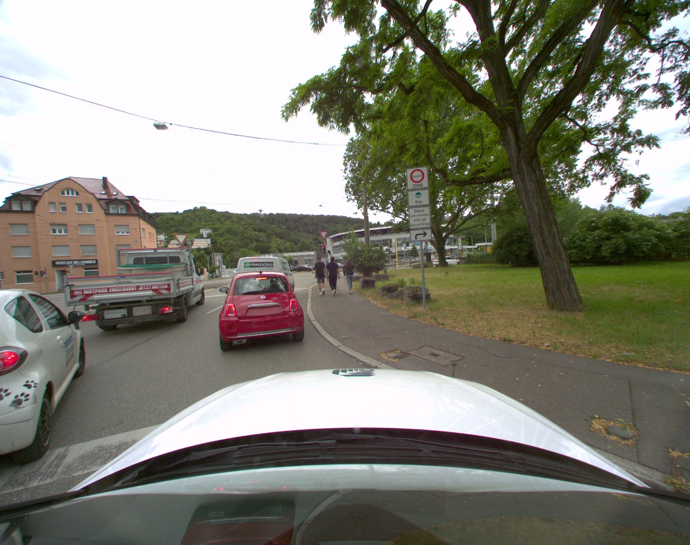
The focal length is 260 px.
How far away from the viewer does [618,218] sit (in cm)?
1667

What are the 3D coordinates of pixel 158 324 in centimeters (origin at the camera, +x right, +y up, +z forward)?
(-497, -137, 671)

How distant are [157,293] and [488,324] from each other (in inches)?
308

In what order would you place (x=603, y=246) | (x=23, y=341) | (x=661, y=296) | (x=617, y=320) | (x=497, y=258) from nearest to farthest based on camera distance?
(x=23, y=341)
(x=617, y=320)
(x=661, y=296)
(x=603, y=246)
(x=497, y=258)

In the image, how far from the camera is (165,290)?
664 centimetres

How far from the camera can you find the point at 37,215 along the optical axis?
37382 mm

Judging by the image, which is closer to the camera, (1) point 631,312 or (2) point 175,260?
(1) point 631,312

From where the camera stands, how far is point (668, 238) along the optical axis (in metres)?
16.2

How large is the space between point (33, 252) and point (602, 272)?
6296cm

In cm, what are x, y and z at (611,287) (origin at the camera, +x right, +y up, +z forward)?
(806, -51, 796)

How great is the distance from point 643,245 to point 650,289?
17.9 metres

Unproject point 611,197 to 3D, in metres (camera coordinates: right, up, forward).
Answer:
(8.18, 2.26, 8.07)

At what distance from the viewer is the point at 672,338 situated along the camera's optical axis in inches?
148

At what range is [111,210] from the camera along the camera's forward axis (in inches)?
1639

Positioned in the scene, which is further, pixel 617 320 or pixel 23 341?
pixel 617 320

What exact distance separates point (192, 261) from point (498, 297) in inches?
401

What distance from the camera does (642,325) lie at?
14.3ft

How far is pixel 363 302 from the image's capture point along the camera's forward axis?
31.1ft

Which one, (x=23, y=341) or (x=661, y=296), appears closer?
(x=23, y=341)

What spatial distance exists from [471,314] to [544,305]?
187 centimetres

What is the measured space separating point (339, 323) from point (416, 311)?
6.84ft

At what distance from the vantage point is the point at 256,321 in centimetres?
723

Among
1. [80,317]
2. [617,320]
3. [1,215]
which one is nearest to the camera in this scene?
[80,317]
